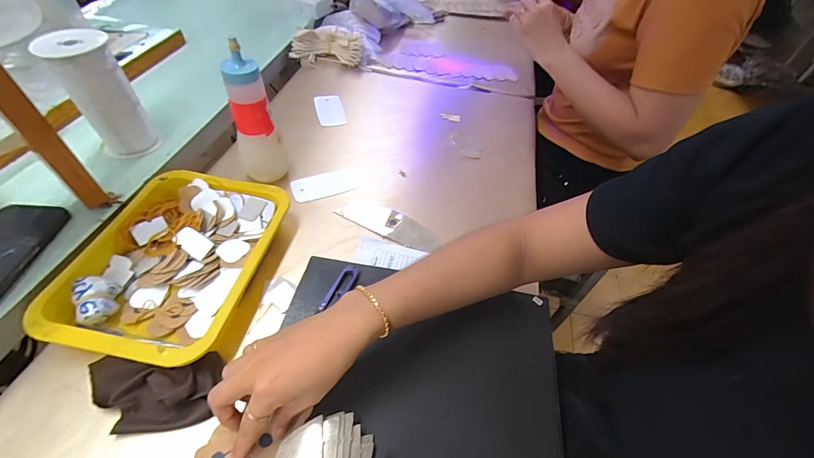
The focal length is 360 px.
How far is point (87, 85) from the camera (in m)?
0.468
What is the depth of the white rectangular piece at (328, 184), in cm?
57.5
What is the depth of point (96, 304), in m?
0.383
